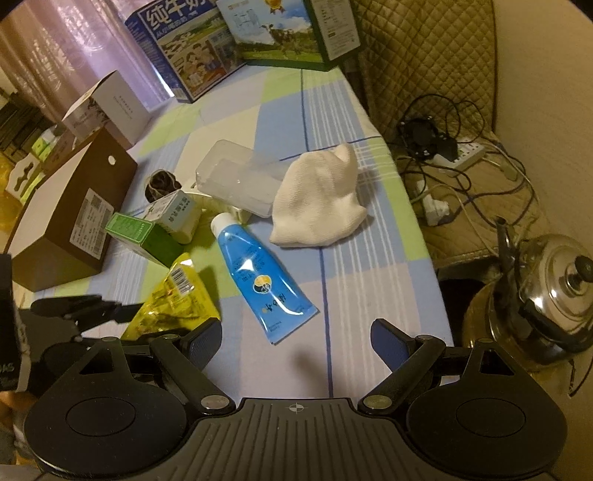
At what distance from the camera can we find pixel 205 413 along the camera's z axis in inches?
2.09

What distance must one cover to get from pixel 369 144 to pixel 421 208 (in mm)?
333

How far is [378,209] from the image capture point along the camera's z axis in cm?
25.5

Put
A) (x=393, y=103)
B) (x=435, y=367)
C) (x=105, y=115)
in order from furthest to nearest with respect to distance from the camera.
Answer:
(x=393, y=103) > (x=105, y=115) > (x=435, y=367)

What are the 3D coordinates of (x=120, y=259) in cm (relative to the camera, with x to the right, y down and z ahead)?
(-26.1, 0.6, 35.3)

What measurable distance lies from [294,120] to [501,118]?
2.192 ft

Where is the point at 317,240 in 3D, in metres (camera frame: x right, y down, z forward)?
(0.019, -0.014, 0.244)

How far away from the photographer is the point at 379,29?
1.493 ft

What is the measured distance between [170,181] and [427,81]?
66.3cm

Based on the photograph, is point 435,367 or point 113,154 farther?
point 113,154

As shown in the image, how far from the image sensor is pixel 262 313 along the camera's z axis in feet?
0.766

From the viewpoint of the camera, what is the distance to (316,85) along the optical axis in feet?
1.349

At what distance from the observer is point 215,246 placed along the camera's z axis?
0.299 m

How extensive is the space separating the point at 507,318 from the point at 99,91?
0.936 metres

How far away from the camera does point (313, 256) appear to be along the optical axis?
25.1cm

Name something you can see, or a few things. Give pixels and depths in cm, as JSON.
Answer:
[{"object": "white cloth", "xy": [319, 200], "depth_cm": 23.8}]

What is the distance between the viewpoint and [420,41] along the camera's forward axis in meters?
0.471

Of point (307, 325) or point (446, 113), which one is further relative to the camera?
point (446, 113)
